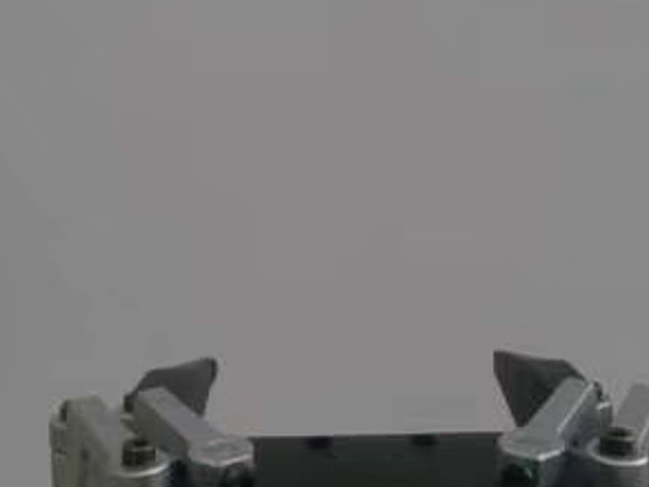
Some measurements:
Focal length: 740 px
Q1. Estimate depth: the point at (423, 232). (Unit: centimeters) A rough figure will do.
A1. The point at (423, 232) has a depth from the camera of 48 centimeters.

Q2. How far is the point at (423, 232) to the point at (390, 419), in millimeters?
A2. The Euclidean distance from the point at (423, 232) to the point at (390, 419) measures 121 millimeters.

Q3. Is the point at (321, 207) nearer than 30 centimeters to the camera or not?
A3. No

